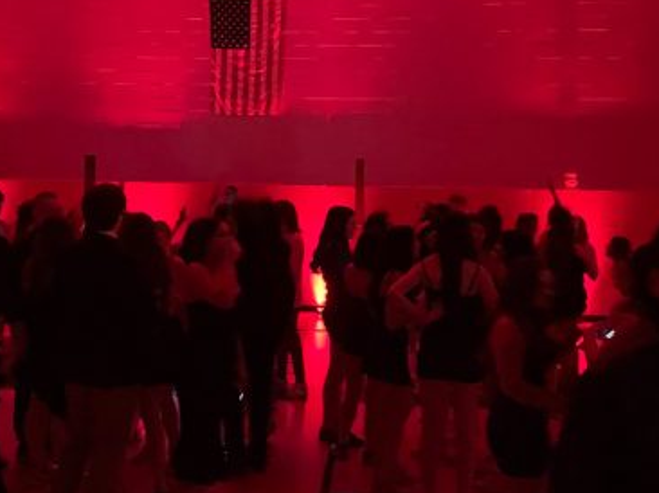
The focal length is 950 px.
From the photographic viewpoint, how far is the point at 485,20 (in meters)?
11.1

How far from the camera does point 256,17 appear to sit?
11122 millimetres

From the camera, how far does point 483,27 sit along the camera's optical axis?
36.4 ft

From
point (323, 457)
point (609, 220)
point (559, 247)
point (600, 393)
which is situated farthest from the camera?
point (609, 220)

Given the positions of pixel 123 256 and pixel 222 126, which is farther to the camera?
pixel 222 126

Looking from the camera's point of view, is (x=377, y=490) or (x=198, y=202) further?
(x=198, y=202)

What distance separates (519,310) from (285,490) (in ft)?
7.81

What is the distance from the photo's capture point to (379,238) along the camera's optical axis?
208 inches

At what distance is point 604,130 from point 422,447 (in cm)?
706

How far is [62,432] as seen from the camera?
19.2 feet

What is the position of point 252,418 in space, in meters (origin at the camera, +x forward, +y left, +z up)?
(5.73, 0.46, -1.02)

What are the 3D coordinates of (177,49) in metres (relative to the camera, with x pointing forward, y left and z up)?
(11.32, 1.84, 2.38)

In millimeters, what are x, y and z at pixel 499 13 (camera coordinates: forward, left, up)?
(11072, -2008, 2749)

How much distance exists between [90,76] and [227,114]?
1751 mm

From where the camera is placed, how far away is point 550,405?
3.52 meters

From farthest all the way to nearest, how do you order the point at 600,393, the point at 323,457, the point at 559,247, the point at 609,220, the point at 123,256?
the point at 609,220, the point at 323,457, the point at 559,247, the point at 123,256, the point at 600,393

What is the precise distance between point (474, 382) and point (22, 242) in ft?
8.48

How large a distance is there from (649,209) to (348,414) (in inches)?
244

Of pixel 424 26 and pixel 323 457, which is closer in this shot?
pixel 323 457

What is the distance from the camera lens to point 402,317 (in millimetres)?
4659

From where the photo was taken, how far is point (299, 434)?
6.61m

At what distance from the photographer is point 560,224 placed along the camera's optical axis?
599 centimetres

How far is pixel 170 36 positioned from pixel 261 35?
114 centimetres
